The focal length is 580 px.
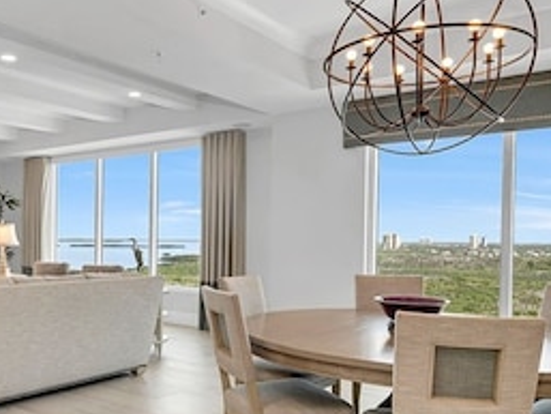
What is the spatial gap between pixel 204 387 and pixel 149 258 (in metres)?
3.86

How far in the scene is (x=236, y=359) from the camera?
255 cm

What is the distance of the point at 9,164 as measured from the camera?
9142 millimetres

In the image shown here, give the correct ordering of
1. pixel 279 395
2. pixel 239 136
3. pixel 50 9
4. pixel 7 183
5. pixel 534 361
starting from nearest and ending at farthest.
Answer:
pixel 534 361, pixel 279 395, pixel 50 9, pixel 239 136, pixel 7 183

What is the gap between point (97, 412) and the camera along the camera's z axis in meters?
3.53

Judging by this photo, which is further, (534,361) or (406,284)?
(406,284)

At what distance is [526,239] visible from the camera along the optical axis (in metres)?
5.33

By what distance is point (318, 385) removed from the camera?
10.3ft

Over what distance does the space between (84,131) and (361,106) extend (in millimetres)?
3831

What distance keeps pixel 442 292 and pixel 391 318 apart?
105 inches

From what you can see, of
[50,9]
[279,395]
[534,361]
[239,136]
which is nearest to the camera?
[534,361]

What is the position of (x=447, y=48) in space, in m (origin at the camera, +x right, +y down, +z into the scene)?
(1.22, -1.17, 5.02)

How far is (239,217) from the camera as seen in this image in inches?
280

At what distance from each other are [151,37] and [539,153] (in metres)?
3.26

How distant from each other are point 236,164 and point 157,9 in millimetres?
3537

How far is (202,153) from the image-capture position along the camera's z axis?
7.45m

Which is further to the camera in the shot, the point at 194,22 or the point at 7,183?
the point at 7,183

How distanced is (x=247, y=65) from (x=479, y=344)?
3.12 m

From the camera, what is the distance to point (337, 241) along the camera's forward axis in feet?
19.5

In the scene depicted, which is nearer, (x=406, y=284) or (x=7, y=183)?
(x=406, y=284)

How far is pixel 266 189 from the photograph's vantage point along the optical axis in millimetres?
7098

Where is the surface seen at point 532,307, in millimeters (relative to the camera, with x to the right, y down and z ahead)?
(1993, 848, 5240)

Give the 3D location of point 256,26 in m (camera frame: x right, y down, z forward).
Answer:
(-0.20, -1.36, 4.73)
